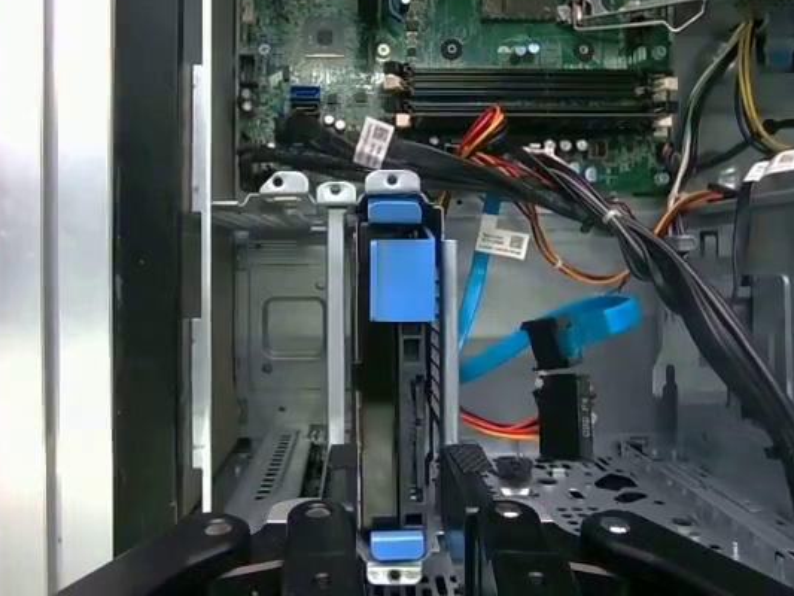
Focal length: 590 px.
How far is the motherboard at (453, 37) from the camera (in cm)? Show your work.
Real span: about 24.4 cm
Opposite edges: (239, 37), (671, 37)
Span in pixels = 671 - 239 = 432 px
Depth = focal length * real span / span in pixels = 590 * 24.4 / 432 = 33.3 cm
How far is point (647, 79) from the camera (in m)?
0.321
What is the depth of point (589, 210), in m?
0.271
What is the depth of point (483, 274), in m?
0.291
